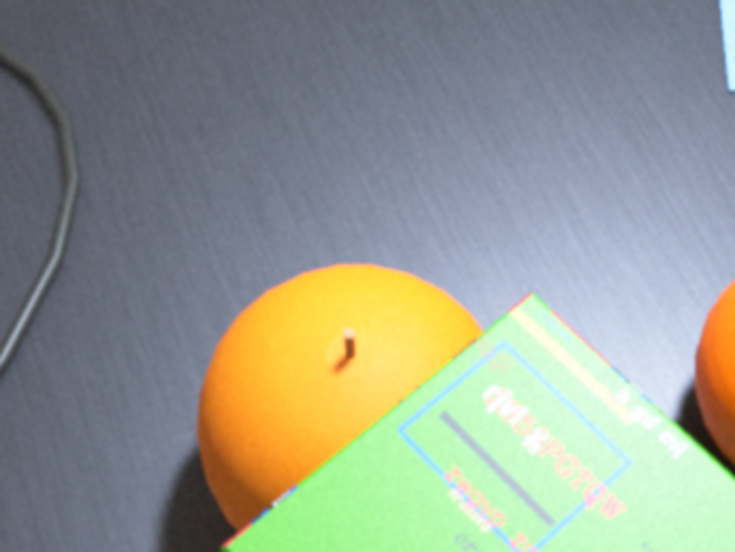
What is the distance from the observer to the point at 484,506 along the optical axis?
0.23 m

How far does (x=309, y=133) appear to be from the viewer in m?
0.45

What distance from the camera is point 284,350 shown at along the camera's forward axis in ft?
1.10

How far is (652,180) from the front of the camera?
43.9 centimetres

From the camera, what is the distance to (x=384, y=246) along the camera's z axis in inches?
16.90

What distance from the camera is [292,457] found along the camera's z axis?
32.7cm

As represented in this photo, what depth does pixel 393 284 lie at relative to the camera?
0.35m
